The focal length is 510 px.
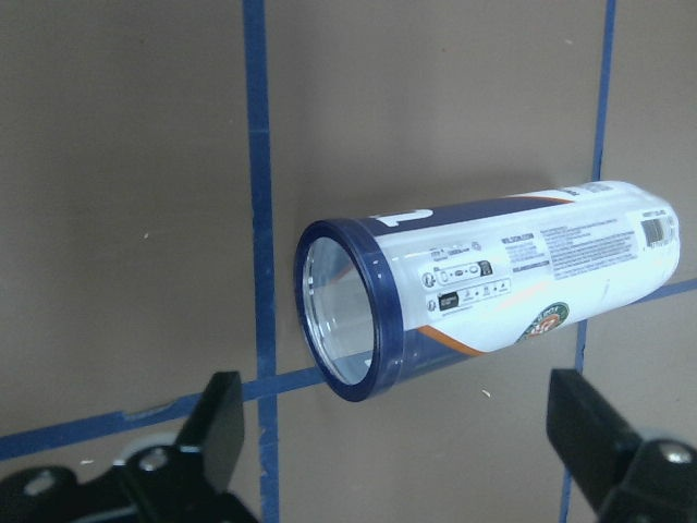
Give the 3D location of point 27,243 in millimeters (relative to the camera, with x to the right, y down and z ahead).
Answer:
(-124, -6, 190)

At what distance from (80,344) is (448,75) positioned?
8.66 inches

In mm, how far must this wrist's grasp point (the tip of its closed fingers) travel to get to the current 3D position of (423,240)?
67

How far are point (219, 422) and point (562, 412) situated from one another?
0.288ft

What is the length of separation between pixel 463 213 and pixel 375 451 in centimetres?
14.9

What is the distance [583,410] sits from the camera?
121 millimetres

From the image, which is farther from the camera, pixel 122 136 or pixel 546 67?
pixel 546 67

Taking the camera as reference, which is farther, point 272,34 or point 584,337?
point 584,337

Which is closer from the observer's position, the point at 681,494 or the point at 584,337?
the point at 681,494

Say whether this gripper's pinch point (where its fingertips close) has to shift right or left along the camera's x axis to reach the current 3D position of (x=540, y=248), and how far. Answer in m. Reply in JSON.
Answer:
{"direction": "right", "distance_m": 0.070}

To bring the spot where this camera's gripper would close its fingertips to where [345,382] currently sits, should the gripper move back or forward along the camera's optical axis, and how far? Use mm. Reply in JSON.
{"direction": "forward", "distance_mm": 55}

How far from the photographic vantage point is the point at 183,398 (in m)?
0.23

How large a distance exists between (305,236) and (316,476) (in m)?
0.13

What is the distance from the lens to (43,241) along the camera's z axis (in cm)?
19.3

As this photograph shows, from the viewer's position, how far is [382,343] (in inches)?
7.30

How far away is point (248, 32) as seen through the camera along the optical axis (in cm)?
21.9

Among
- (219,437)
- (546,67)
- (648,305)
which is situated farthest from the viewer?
(648,305)

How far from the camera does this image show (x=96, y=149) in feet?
0.65

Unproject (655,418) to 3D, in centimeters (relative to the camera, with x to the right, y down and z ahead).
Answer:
(26.2, 14.0, 44.7)

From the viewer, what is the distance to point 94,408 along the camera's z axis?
211 millimetres

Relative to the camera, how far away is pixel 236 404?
0.14 metres

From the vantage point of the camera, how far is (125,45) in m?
0.20

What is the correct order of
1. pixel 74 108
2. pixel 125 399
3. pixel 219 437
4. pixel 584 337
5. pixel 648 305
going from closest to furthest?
pixel 219 437, pixel 74 108, pixel 125 399, pixel 584 337, pixel 648 305

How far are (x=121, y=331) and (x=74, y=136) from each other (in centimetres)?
8.0

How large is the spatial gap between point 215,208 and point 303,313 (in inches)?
2.47

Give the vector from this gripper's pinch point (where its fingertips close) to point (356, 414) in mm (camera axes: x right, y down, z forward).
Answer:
(-12, 47, 121)

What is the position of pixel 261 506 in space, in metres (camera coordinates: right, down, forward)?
(-0.049, 0.125, 0.259)
